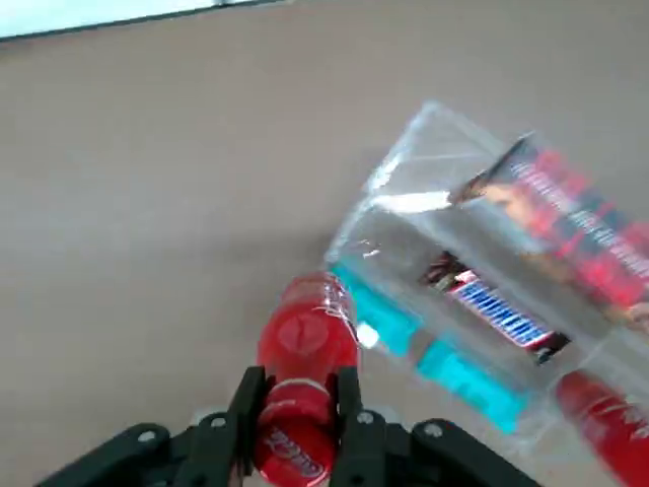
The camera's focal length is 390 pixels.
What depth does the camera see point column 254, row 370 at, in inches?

Around 5.6 in

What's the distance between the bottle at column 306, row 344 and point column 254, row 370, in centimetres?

Around 2.7 cm

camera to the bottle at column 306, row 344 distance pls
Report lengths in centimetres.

Around 16.2 cm

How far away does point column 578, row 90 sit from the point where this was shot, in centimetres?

Around 41.8 cm

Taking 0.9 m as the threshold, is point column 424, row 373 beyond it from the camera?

No

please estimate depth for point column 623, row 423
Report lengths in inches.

Around 11.1 in

